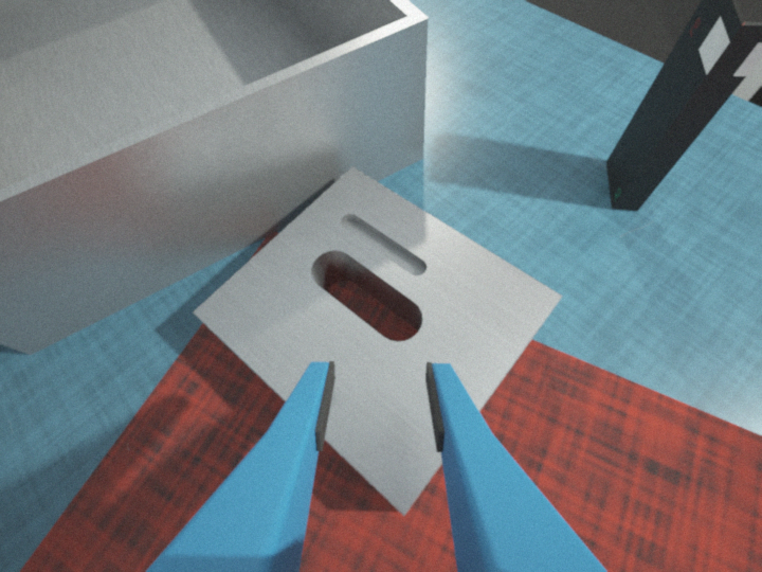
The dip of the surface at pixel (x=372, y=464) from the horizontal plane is 0 degrees.
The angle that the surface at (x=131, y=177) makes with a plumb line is 0 degrees.
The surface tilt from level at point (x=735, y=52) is 90 degrees.
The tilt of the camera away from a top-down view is 27 degrees.
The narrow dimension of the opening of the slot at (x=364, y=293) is 2 cm.
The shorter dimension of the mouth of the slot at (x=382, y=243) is 1 cm.
